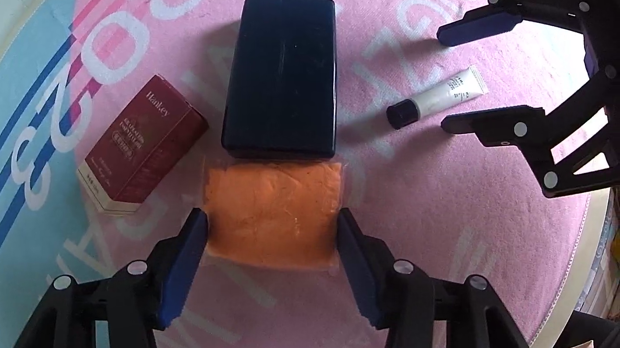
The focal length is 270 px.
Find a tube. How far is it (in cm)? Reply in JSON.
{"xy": [441, 93], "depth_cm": 12.4}
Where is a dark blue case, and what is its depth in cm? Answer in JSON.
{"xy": [283, 76], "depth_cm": 12.1}
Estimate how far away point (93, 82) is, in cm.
15.4
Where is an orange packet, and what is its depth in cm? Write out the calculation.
Position in the image: (270, 211)
Endpoints: (271, 161), (271, 268)
Apparent size = 268 - 161 = 107 px
Actual size ≈ 4.7 cm
Distance = focal length × actual size / apparent size = 270 × 4.7 / 107 = 11.9 cm
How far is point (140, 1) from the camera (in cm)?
16.6
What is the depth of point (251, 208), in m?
0.111
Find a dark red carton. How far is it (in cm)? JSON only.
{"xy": [143, 141], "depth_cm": 11.2}
